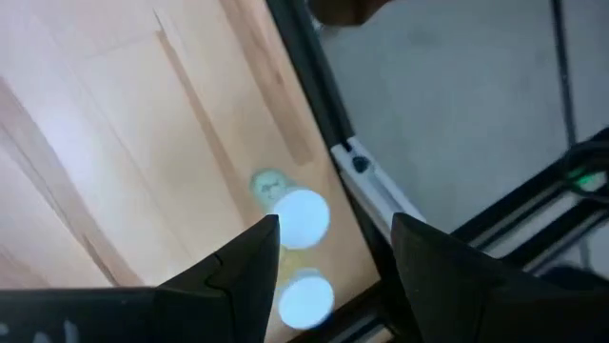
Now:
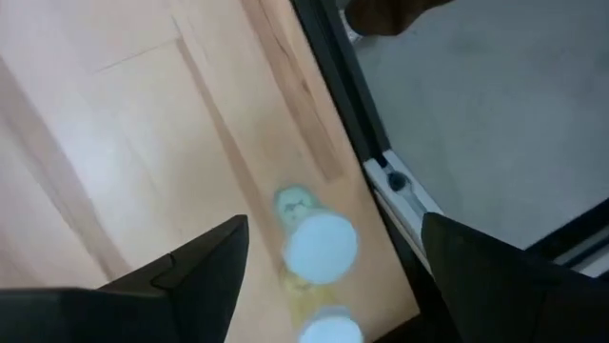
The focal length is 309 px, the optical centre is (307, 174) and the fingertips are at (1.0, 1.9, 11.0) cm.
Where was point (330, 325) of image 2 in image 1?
[306, 285]
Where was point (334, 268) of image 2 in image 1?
[308, 236]
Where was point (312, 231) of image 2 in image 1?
[288, 207]
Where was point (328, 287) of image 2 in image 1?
[302, 252]
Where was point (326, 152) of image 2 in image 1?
[298, 139]
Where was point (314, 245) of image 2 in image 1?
[292, 215]
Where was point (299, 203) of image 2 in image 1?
[274, 184]
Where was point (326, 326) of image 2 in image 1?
[303, 286]
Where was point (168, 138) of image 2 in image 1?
[151, 126]
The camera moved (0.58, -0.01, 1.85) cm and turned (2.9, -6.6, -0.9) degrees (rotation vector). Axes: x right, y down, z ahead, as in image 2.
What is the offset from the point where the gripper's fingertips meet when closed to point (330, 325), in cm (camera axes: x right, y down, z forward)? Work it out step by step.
Same point in image 1: (306, 285)
Lens distortion: small
With the camera's turn undone = (306, 285) rotated by (-2.9, 6.6, 0.9) degrees = (340, 304)
Disparity in y = 304 - 325 = -21 px
Pixels from centre = 304 - 174 = 130 px
Depth = (focal length · move down - pixels from centre · move ahead) / disparity = (309 · (-0.01) - 130 · 1.85) / (-21) = (-3.09 - 240.5) / (-21) = -243.59 / (-21) = 11.6 cm
Right of the camera = (x - centre x) · depth / focal length = (330 - 307) · 11.6 / 309 = 0.9 cm
Down from the camera = (y - centre y) · depth / focal length = (325 - 174) · 11.6 / 309 = 5.7 cm
Offset = (right, down, depth) - fingertips = (0.9, 5.7, 11.6) - (1.0, 1.9, 11.0) = (-0.1, 3.8, 0.6) cm
Between the fingers? no
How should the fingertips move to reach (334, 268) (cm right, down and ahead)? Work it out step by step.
Same point in image 1: (308, 236)
Lens distortion: small
With the camera's turn undone = (308, 236) rotated by (-2.9, 6.6, 0.9) degrees = (343, 253)
Disparity in y = 253 - 268 = -15 px
Pixels from centre = 253 - 174 = 79 px
Depth = (focal length · move down - pixels from centre · move ahead) / disparity = (309 · (-0.01) - 79 · 1.85) / (-15) = (-3.09 - 146.15) / (-15) = -149.24 / (-15) = 9.9 cm
Right of the camera = (x - centre x) · depth / focal length = (334 - 307) · 9.9 / 309 = 0.9 cm
Down from the camera = (y - centre y) · depth / focal length = (268 - 174) · 9.9 / 309 = 3.0 cm
Offset = (right, down, depth) - fingertips = (0.9, 3.0, 9.9) - (1.0, 1.9, 11.0) = (-0.1, 1.1, -1.1) cm
Between the fingers? yes
